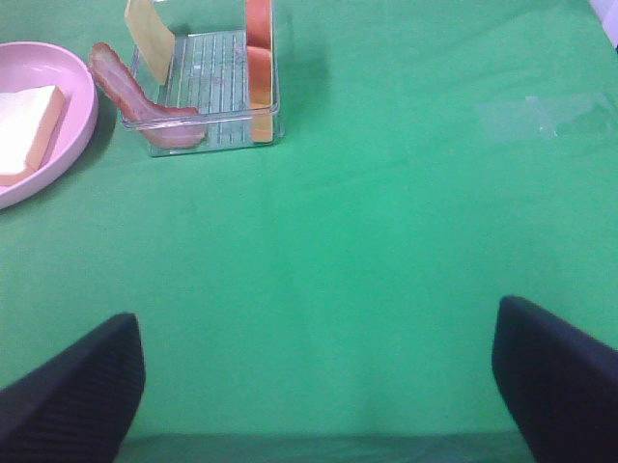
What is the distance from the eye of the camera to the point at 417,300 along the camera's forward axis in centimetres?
34.0

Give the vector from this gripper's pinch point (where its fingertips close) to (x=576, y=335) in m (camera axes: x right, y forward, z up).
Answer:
(0.052, -0.025, 0.008)

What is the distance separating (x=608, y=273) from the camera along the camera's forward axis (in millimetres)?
341

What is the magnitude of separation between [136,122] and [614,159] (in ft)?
1.272

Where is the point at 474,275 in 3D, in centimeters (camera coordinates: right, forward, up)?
(11.9, 34.7, -4.4)

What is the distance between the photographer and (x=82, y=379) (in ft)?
0.301

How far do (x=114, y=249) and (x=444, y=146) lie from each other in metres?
0.285

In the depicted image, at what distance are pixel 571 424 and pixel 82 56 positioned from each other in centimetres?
56.3

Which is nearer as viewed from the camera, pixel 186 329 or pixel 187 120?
pixel 186 329

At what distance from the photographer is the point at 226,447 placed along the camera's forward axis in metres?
0.299

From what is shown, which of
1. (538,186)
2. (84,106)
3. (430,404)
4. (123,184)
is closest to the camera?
(430,404)

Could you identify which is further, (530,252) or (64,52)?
(64,52)

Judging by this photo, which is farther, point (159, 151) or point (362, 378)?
point (159, 151)

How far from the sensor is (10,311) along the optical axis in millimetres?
361

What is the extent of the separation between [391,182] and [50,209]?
0.286 m

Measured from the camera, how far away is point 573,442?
0.089 metres

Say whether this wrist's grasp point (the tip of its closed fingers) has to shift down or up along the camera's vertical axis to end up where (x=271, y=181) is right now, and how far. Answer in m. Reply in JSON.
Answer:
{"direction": "up", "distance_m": 0.058}

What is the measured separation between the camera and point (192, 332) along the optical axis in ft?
1.117

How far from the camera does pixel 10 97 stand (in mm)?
453

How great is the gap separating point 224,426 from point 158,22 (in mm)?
388

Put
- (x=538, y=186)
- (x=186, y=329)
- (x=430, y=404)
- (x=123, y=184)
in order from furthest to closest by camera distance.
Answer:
(x=123, y=184)
(x=538, y=186)
(x=186, y=329)
(x=430, y=404)

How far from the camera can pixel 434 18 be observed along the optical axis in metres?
0.510

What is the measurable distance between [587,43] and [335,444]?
17.03 inches

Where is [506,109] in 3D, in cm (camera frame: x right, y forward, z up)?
(17.6, 43.3, 9.3)

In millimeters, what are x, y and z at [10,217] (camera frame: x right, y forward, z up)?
(-250, 408, -3)

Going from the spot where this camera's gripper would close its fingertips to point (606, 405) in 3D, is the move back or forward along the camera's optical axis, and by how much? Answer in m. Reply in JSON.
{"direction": "back", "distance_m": 0.042}

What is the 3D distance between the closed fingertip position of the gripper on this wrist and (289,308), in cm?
22.8
